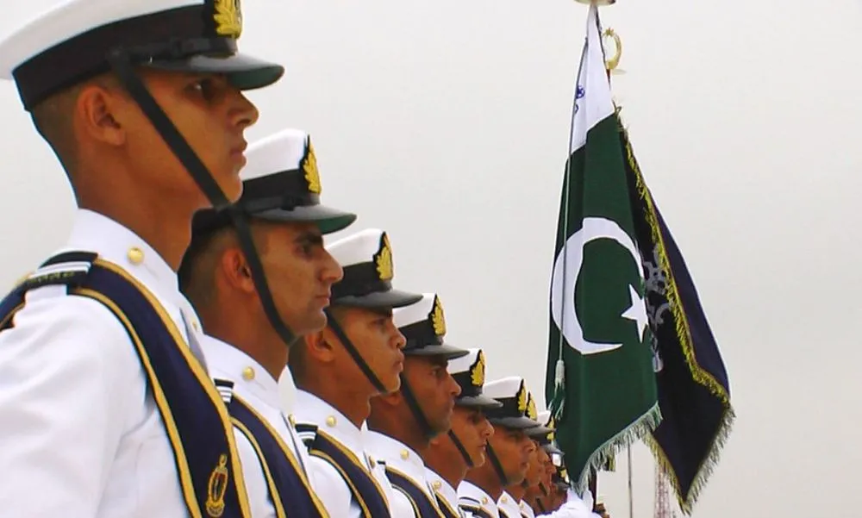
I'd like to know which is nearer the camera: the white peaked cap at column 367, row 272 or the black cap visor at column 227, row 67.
Of the white peaked cap at column 367, row 272 and the black cap visor at column 227, row 67, the camera is closer to the black cap visor.
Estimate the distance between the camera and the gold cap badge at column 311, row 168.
The picture puts the gold cap badge at column 311, row 168 at a depth of 2.29 m.
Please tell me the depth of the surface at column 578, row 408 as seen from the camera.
The estimated depth of the surface at column 578, row 408 from the camera is 3.97 m.
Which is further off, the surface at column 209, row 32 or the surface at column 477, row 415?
Checking the surface at column 209, row 32 against the surface at column 477, row 415, the farther from the camera turns out to be the surface at column 477, row 415.
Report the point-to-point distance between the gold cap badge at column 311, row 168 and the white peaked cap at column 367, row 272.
The direct distance between the gold cap badge at column 311, row 168 and the white peaked cap at column 367, row 272 works out to 0.42 m.
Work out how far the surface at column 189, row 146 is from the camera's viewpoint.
Relative to the camera, the surface at column 189, row 146 sits at a depth of 1.77 m.
